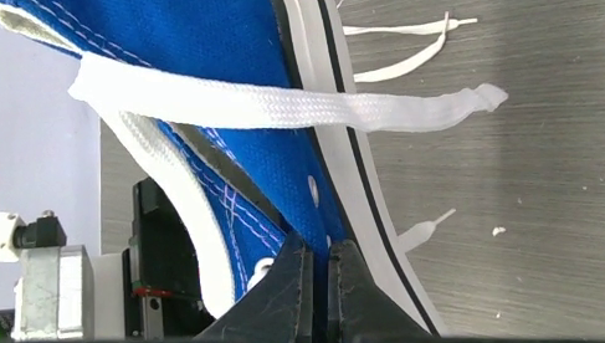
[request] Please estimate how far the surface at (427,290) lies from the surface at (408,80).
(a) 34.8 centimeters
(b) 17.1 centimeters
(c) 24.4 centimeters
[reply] (b) 17.1 centimeters
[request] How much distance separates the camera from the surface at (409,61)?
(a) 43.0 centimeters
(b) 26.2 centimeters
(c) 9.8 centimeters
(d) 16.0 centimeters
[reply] (a) 43.0 centimeters
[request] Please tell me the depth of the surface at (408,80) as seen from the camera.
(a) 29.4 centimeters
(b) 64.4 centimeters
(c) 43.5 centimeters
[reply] (c) 43.5 centimeters
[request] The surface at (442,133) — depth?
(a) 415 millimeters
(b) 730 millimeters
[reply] (a) 415 millimeters
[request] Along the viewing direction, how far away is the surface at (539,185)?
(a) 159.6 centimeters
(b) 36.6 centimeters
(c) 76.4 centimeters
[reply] (b) 36.6 centimeters
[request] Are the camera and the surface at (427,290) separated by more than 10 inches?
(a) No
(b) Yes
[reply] (b) Yes
